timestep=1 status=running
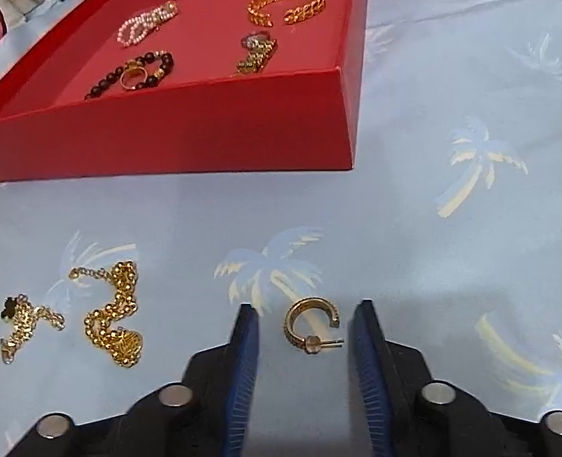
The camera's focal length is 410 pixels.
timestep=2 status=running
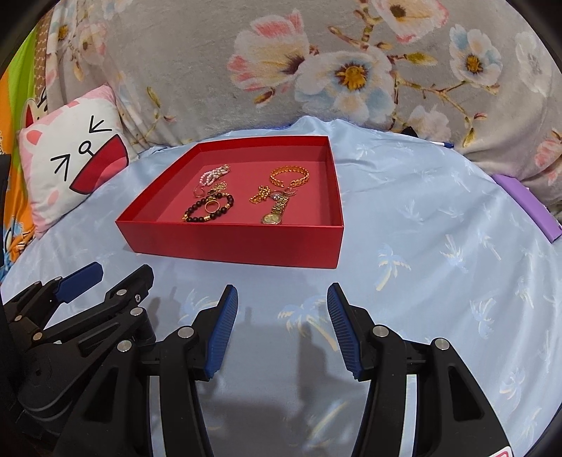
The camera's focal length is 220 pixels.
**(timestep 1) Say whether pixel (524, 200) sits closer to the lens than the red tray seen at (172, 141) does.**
yes

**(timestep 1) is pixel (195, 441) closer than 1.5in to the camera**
no

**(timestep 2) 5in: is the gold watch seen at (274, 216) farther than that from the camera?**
yes

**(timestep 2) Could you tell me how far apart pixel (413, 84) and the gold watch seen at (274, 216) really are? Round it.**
approx. 17in

